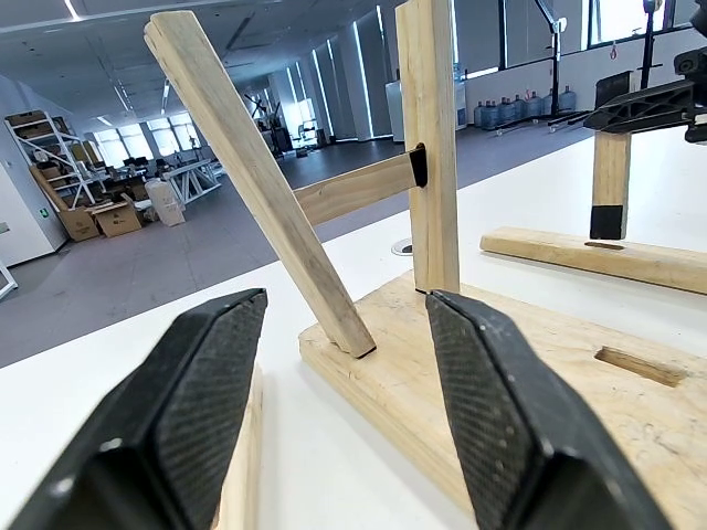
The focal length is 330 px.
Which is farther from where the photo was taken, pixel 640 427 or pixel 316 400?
pixel 316 400

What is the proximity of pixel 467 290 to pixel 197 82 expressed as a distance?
0.230 meters

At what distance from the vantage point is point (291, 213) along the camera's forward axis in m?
0.188

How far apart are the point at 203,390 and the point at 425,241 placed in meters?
0.227

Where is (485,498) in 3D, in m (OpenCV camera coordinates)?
(0.025, 0.041, 0.063)

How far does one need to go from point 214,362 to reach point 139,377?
0.014 meters

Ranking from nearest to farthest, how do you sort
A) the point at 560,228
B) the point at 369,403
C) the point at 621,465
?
the point at 621,465 → the point at 369,403 → the point at 560,228

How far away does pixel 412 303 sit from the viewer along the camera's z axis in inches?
10.89

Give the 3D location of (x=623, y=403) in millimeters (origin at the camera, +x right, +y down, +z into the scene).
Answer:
(130, 58, 160)

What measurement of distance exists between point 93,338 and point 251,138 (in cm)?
36.5

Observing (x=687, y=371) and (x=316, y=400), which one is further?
(x=316, y=400)

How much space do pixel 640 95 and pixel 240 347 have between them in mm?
333

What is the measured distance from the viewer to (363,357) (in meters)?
0.228

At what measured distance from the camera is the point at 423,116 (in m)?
0.236

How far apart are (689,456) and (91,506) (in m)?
0.197

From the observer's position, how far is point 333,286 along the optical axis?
208mm

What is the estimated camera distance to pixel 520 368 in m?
0.060

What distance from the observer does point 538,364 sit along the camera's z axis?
0.062 meters

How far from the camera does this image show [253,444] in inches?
8.07

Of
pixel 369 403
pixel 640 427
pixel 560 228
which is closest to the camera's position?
pixel 640 427

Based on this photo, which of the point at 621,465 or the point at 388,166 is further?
the point at 388,166

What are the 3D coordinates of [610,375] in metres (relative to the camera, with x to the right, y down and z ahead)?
(0.134, 0.049, 0.175)

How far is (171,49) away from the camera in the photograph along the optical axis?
15.4 cm
